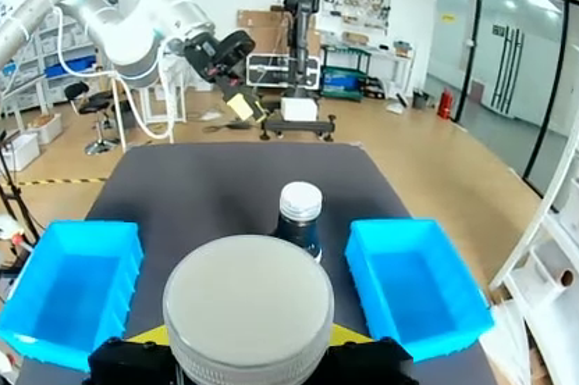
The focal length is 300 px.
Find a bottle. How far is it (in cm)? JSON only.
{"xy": [299, 198], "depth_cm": 27.4}
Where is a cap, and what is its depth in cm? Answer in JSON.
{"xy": [247, 299], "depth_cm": 6.9}
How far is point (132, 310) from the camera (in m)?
0.37
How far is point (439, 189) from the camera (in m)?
2.12
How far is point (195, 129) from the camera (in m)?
2.72
